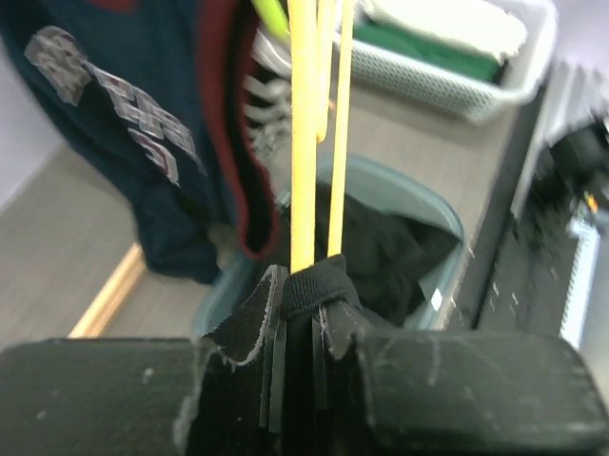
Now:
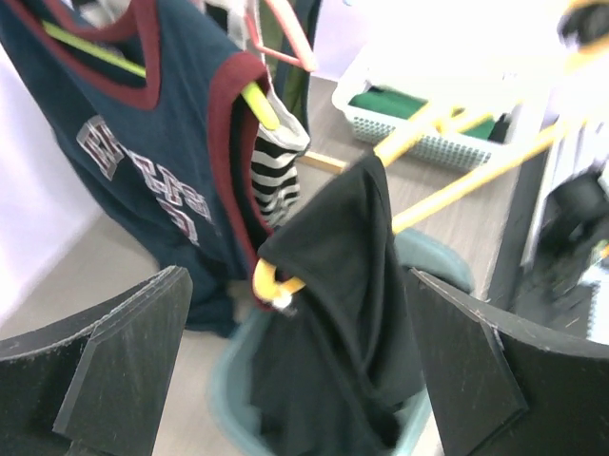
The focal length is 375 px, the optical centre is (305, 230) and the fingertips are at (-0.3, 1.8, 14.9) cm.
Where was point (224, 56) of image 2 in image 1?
out of view
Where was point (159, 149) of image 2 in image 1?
[135, 66]
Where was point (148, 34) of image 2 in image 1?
out of view
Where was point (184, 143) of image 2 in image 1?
[166, 60]
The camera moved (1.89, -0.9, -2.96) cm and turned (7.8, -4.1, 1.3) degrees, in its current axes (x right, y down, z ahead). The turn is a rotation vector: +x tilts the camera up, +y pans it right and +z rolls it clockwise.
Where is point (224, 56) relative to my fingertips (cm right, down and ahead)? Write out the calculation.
Match in image 1: out of view, so can't triangulate
Depth by eye ≈ 20.6 cm
Right of the camera = (x - centre x) * depth / focal length = (224 - 305) * 20.6 / 375 = -4.4 cm
Down from the camera = (y - centre y) * depth / focal length = (56 - 230) * 20.6 / 375 = -9.6 cm
Offset = (right, down, depth) - fingertips = (-4.4, -9.6, 20.6) - (-0.3, 1.8, 14.9) = (-4.1, -11.4, 5.7) cm
Is that point where the fingertips would close? no
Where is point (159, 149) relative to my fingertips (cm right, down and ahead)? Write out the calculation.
Match in image 1: (135, 66)
Lens distortion: small
With the camera's turn undone = (135, 66) rotated by (-7.8, 4.1, -1.3) degrees = (171, 131)
Parallax in y = 131 - 149 = -18 px
Pixels from centre = 131 - 230 = -99 px
Depth = (focal length * move down - pixels from centre * move ahead) / parallax = (375 * (-0.9) - (-99) * (-2.96)) / (-18) = (-337.5 - 293.04) / (-18) = -630.54 / (-18) = 35.0 cm
Right of the camera = (x - centre x) * depth / focal length = (159 - 305) * 35.0 / 375 = -13.6 cm
Down from the camera = (y - centre y) * depth / focal length = (149 - 230) * 35.0 / 375 = -7.6 cm
Offset = (right, down, depth) - fingertips = (-13.6, -7.6, 35.0) - (-0.3, 1.8, 14.9) = (-13.3, -9.4, 20.1) cm
Is that point where the fingertips would close? no
